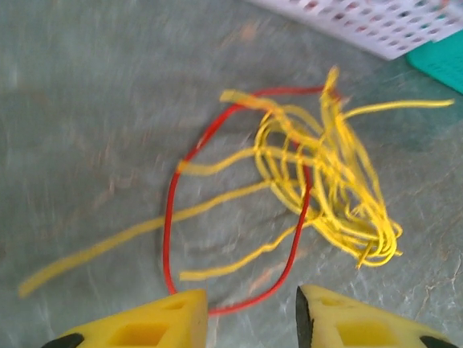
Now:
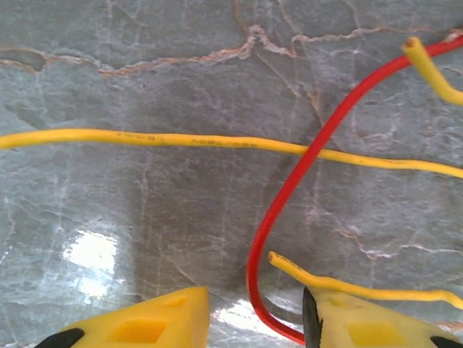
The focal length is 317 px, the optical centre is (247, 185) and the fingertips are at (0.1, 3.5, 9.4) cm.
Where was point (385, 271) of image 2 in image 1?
[237, 253]
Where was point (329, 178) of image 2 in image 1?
[184, 224]
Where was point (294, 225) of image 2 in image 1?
[180, 256]
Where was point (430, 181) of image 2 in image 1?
[230, 202]
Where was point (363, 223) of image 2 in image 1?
[213, 236]
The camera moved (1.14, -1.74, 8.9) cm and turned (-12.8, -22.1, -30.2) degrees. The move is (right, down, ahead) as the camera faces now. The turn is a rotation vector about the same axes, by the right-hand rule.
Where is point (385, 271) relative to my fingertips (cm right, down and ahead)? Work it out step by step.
Match in image 1: (237, 253)
Lens distortion: small
Without the rotation = (237, 253) rotated by (12.8, 22.1, 30.2) degrees = (341, 203)
Disparity in y = 203 − 271 = -68 px
Pixels from centre = 203 − 185 = 18 px
Depth = (focal length × move down − pixels from centre × move ahead) / disparity = (317 × (-1.74) − 18 × 8.9) / (-68) = (-551.58 − 160.2) / (-68) = -711.78 / (-68) = 10.5 cm
Right of the camera = (x − centre x) × depth / focal length = (385 − 247) × 10.5 / 317 = 4.6 cm
Down from the camera = (y − centre y) × depth / focal length = (271 − 185) × 10.5 / 317 = 2.8 cm
From the fingertips = (right, down, depth) − fingertips = (4.6, 2.8, 10.5) − (0.1, 3.5, 9.4) = (4.5, -0.7, 1.1) cm
Between the fingers? maybe
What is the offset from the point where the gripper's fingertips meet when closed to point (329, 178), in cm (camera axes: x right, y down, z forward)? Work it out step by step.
Match in image 1: (184, 224)
Lens distortion: small
Without the rotation = (184, 224) rotated by (12.8, 22.1, 30.2) degrees = (310, 150)
Disparity in y = 150 − 178 = -28 px
Pixels from centre = 150 − 185 = -35 px
Depth = (focal length × move down − pixels from centre × move ahead) / disparity = (317 × (-1.74) − (-35) × 8.9) / (-28) = (-551.58 − (-311.5)) / (-28) = -240.08 / (-28) = 8.6 cm
Right of the camera = (x − centre x) × depth / focal length = (329 − 247) × 8.6 / 317 = 2.2 cm
Down from the camera = (y − centre y) × depth / focal length = (178 − 185) × 8.6 / 317 = -0.2 cm
From the fingertips = (right, down, depth) − fingertips = (2.2, -0.2, 8.6) − (0.1, 3.5, 9.4) = (2.1, -3.7, -0.8) cm
Between the fingers? no
